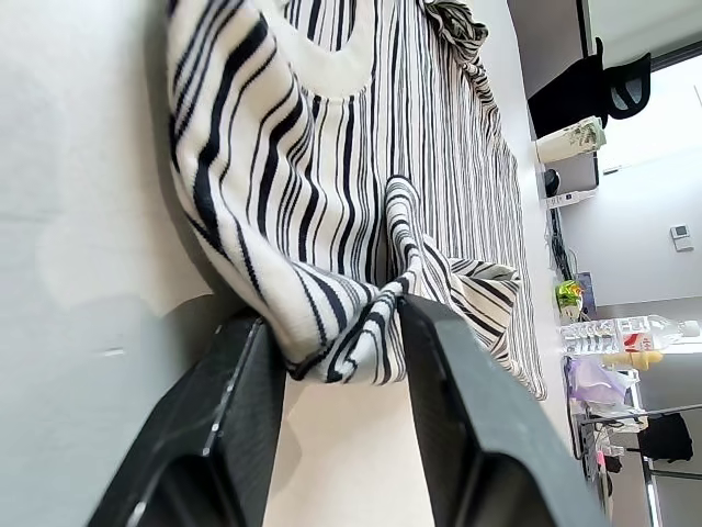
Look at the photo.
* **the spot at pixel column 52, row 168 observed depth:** 6.3cm
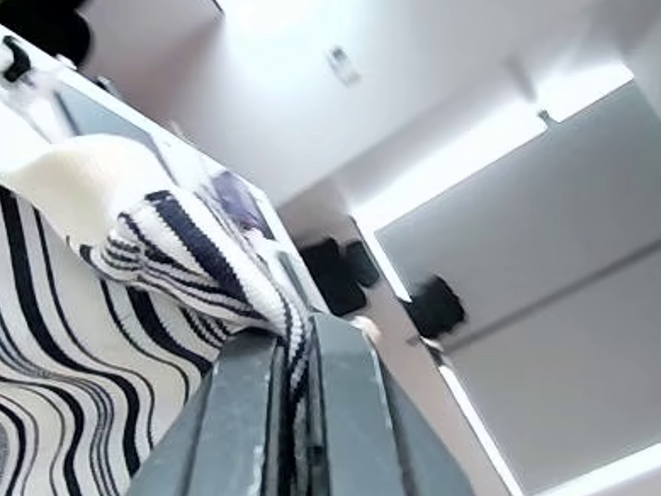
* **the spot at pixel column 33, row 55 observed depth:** 15.5cm
